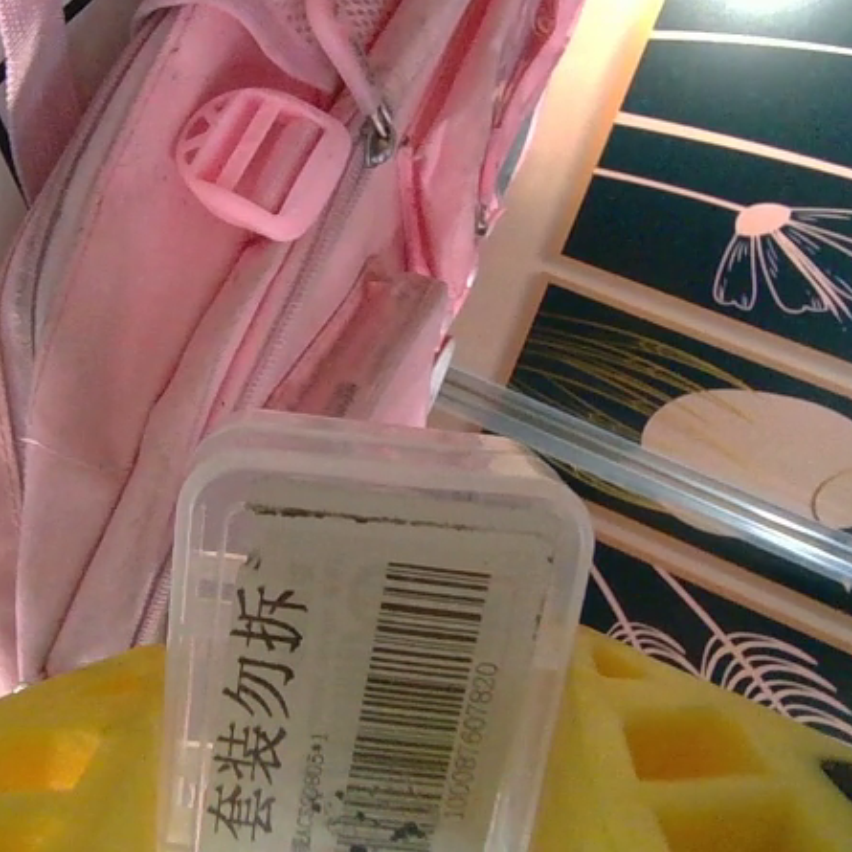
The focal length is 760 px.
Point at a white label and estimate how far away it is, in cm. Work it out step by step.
Location: (383, 632)
Edges: (223, 679), (517, 704)
Size in pixels = sqrt((517 - 223)**2 + (704 - 679)**2) = 295 px
Physical size ~ 2.8 cm
Distance = focal length * physical size / size in pixels = 760 * 2.8 / 295 = 7.2 cm
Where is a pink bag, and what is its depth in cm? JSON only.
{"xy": [255, 223], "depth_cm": 18.3}
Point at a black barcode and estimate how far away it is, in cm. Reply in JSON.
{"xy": [429, 613], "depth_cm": 6.6}
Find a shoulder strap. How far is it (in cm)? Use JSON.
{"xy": [43, 98], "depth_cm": 18.1}
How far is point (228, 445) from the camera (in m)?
0.067
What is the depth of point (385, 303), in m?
0.220
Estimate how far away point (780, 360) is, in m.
0.703
